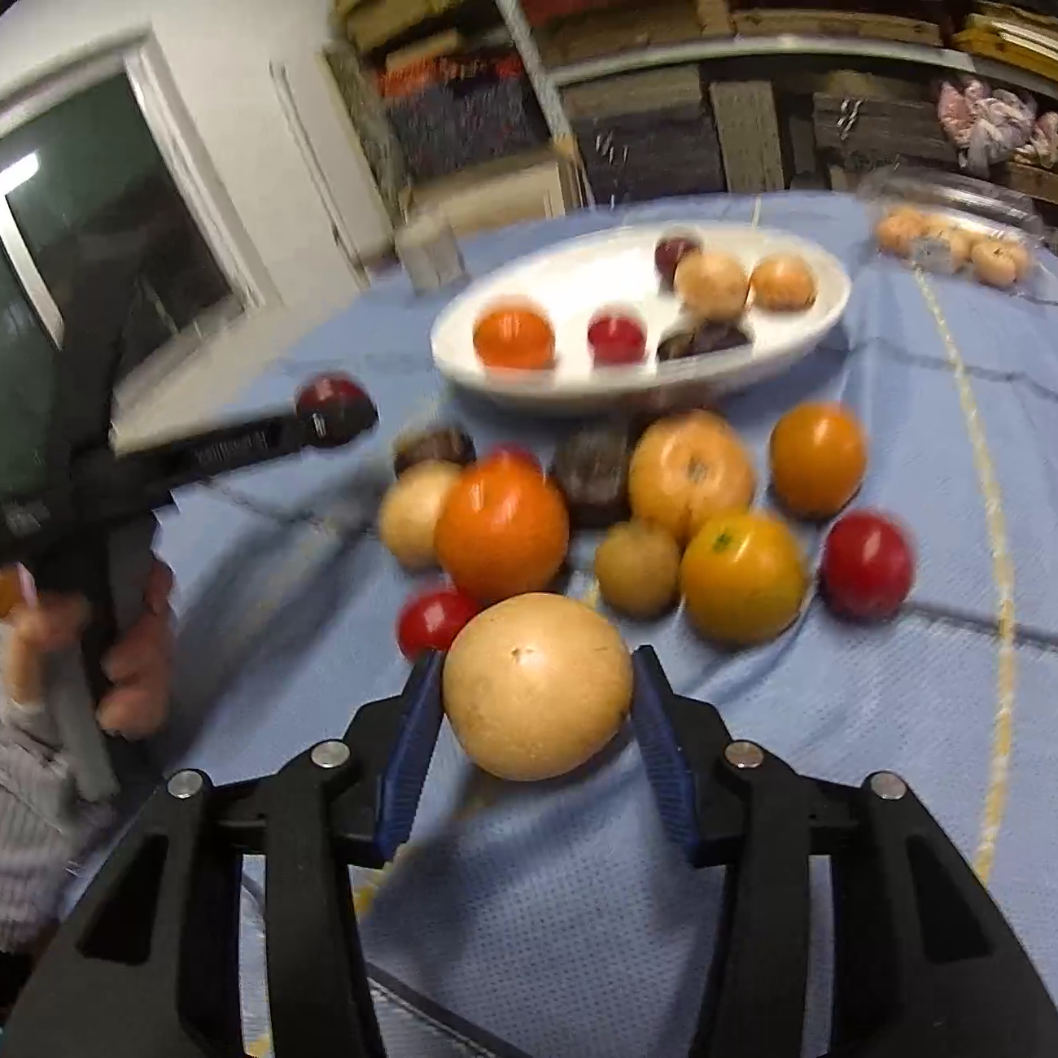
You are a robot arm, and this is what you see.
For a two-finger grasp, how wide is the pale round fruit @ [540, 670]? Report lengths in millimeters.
46 millimeters.
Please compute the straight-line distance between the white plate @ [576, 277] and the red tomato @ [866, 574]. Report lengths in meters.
0.327 meters.
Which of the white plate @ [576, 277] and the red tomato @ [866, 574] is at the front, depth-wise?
The red tomato.
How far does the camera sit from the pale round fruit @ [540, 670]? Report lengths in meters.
0.107 meters.
